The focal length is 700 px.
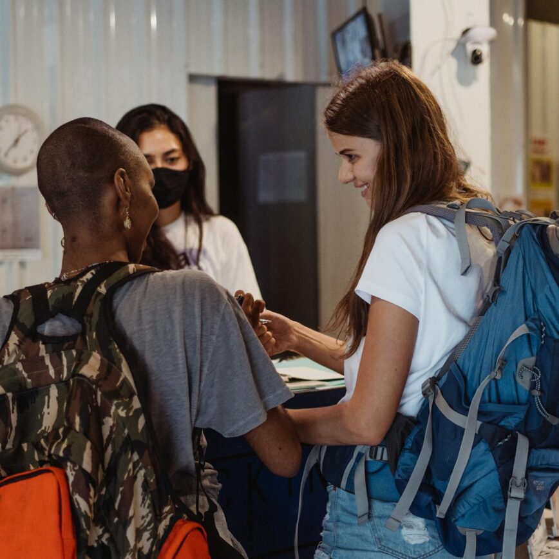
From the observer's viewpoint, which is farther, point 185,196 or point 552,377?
point 185,196

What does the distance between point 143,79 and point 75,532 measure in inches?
131

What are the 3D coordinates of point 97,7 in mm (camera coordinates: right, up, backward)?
(-1002, 1499, -3879)

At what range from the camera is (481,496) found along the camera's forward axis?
1.25m

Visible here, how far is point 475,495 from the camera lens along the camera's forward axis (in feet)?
4.11

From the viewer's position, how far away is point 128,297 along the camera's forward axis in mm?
1190

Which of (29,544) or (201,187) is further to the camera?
(201,187)

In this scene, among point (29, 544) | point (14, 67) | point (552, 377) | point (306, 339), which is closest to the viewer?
point (29, 544)

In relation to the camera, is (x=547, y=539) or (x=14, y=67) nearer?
(x=547, y=539)

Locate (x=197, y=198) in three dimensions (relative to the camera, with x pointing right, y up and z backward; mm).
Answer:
(-370, 365, -3176)

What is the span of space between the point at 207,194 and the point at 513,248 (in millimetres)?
3104

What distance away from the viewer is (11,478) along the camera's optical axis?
1068 mm

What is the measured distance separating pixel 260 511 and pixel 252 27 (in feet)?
10.3

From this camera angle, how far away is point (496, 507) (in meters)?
1.25

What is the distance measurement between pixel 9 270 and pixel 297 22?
2268mm

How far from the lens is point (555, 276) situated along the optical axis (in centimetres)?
123

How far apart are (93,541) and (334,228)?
3597 millimetres

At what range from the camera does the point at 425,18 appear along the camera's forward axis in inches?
149

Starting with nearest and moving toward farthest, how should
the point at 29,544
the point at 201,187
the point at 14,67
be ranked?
the point at 29,544 < the point at 201,187 < the point at 14,67

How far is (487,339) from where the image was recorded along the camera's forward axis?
126 cm

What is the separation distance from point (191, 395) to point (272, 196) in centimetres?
352

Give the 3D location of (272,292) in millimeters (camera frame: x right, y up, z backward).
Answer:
(-49, -88, -4676)

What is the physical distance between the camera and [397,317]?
1.29 meters
